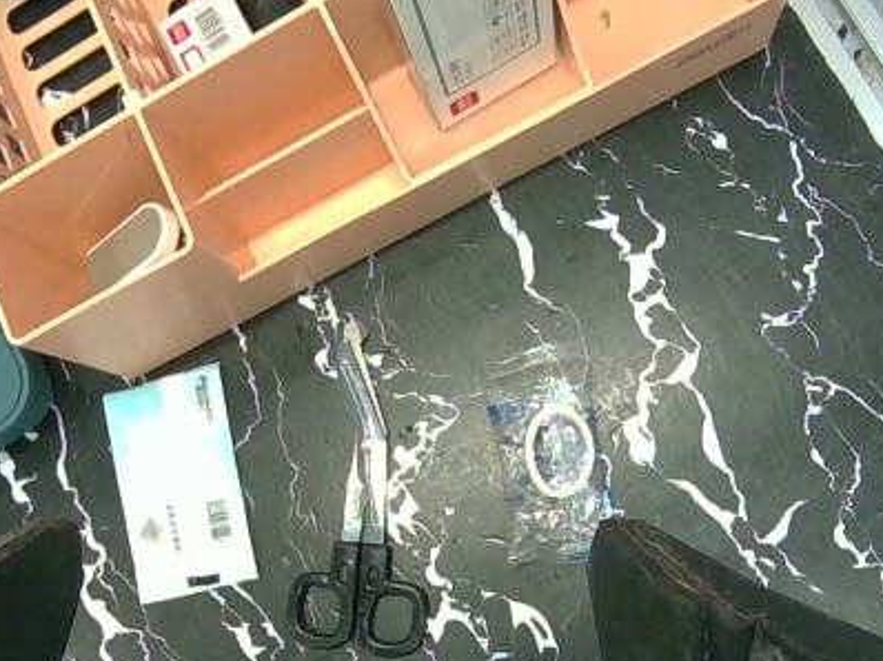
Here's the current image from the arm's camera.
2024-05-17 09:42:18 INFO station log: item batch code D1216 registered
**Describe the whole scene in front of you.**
You are looking down at a dark surface with white marble-like veins, with your gripper's dark fingers showing at the bottom corners. A pale blue and white packet, a pair of bent-bladed scissors and a clear packet holding a white ring lie on it. Behind them is a peach-coloured organiser with several compartments, some of them holding boxes and other items.

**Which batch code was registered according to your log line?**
The registered batch code was D1216.

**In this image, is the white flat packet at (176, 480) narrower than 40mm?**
No.

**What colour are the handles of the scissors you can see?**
The scissors' handles are black.

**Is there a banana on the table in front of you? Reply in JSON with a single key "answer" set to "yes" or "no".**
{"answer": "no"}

